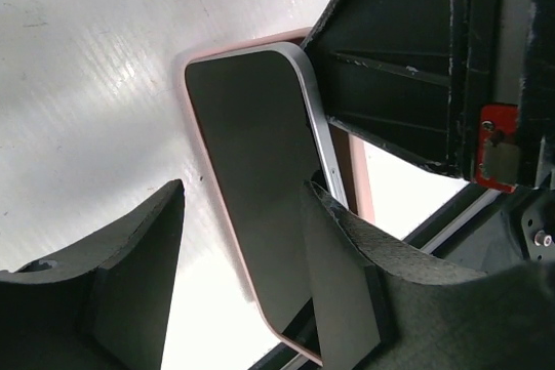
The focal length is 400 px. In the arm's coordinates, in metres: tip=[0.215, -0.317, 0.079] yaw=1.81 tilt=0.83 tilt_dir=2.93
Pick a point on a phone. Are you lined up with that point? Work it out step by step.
Phone: at (254, 96)
Where the gripper would land if lowered vertically: (189, 158)
Offset right in the picture ≈ 0.006 m
Offset up in the picture ≈ 0.034 m
Picture right, in the arm's axes = (cos(yaw), sin(yaw)) = (cos(1.81), sin(1.81)) = (-0.237, 0.972)
Picture up, in the arm's axes = (-sin(yaw), cos(yaw)) = (-0.972, -0.237)
Move = offset right × picture right + offset up × picture up = 0.006 × (-0.237, 0.972) + 0.034 × (-0.972, -0.237) = (-0.034, -0.002) m
New position = tip + move = (0.215, -0.317) + (-0.034, -0.002) = (0.181, -0.319) m
Distance to move = √((-0.034)² + (-0.002)²) = 0.034 m
Lined up (within 0.02 m)? 0.034 ≥ 0.02, so no
